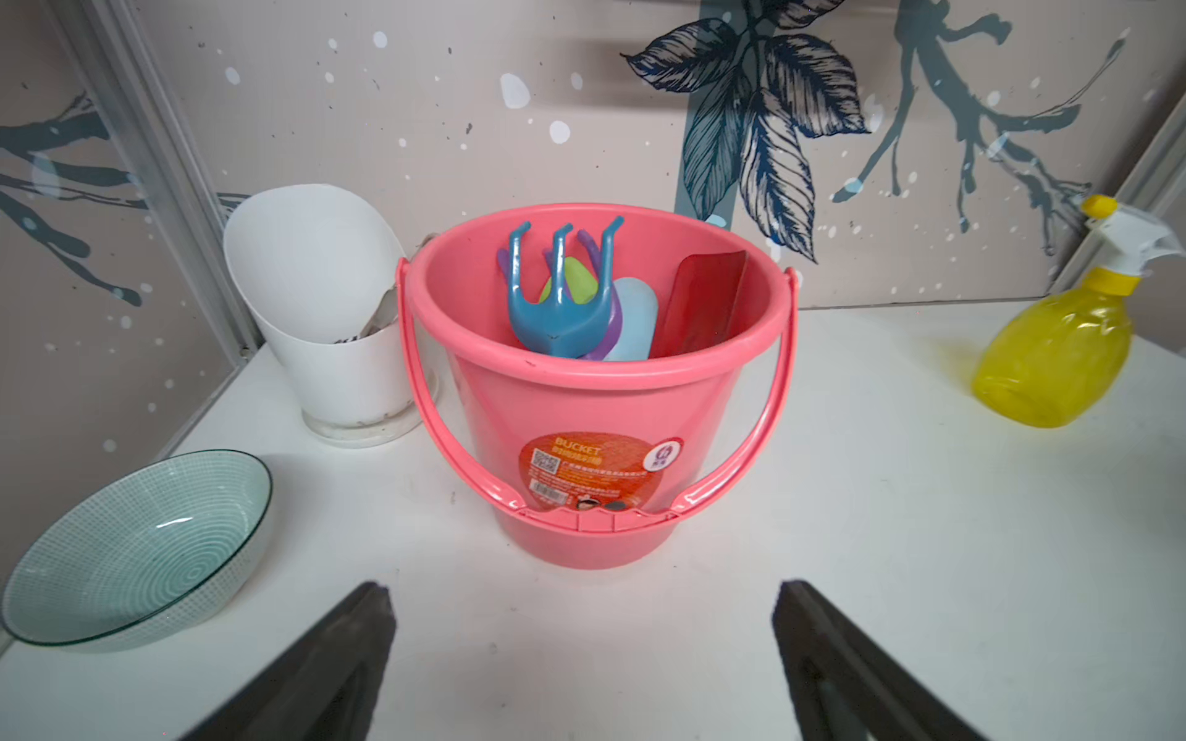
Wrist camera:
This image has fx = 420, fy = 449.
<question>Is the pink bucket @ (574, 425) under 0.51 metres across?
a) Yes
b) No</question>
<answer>a)</answer>
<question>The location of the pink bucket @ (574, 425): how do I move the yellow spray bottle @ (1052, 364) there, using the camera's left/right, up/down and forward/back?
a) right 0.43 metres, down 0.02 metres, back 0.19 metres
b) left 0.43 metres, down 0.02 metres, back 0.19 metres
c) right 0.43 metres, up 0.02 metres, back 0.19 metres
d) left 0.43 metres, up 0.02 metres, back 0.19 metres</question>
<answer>b)</answer>
